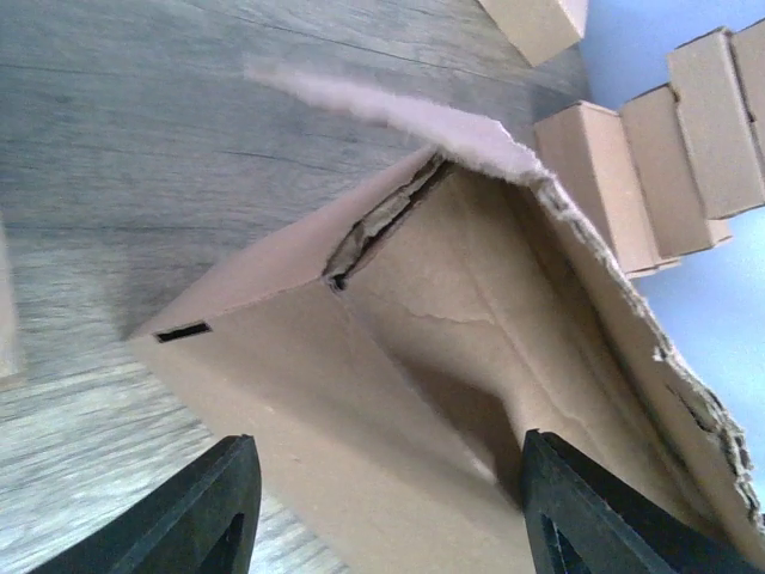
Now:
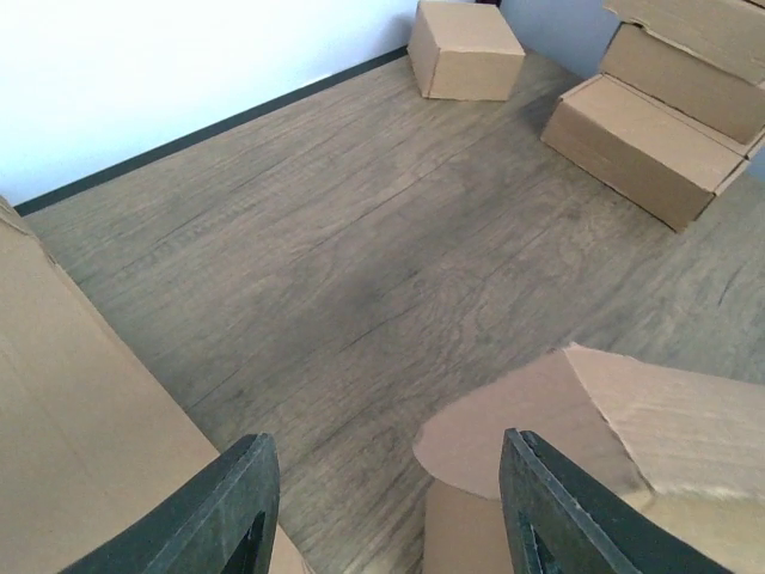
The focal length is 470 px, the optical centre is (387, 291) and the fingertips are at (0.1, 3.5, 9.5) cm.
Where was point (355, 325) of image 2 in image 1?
[259, 140]
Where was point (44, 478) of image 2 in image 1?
out of view
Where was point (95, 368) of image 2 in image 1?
out of view
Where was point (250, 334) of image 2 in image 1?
[127, 47]
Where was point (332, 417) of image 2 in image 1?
[165, 211]
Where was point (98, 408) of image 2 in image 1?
out of view
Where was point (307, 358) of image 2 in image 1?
[181, 128]
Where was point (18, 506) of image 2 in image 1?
out of view
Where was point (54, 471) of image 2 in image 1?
out of view
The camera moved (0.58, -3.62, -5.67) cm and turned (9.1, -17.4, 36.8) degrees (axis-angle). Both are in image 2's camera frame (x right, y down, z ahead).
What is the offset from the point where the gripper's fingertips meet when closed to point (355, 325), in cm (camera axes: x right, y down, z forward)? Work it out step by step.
In image 1: (259, 140)
Lens distortion: small
Corrected for the turn = (259, 140) rotated by (-9.1, 17.4, -36.8) degrees = (360, 275)
Disparity in y = 275 − 325 = -50 px
Pixels from centre = 275 − 291 = -16 px
Depth = (focal length × move down − pixels from centre × move ahead) / disparity = (470 × (-3.62) − (-16) × (-5.67)) / (-50) = (-1701.4 − 90.72) / (-50) = -1792.12 / (-50) = 35.8 cm
Right of the camera = (x − centre x) × depth / focal length = (355 − 387) × 35.8 / 470 = -2.4 cm
Down from the camera = (y − centre y) × depth / focal length = (325 − 291) × 35.8 / 470 = 2.6 cm
Offset = (right, down, depth) − fingertips = (-2.4, 2.6, 35.8) − (0.1, 3.5, 9.5) = (-2.5, -0.9, 26.3) cm
If I closed now, would that point be between the fingertips? no
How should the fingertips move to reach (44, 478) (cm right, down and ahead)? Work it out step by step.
In image 1: out of view, so can't triangulate
Depth ≈ 26.1 cm
Right of the camera ≈ -19.3 cm
Down from the camera ≈ 10.6 cm
Offset = (right, down, depth) − fingertips = (-19.3, 10.6, 26.1) − (0.1, 3.5, 9.5) = (-19.4, 7.1, 16.6) cm
If I closed now, would that point be between the fingertips? no
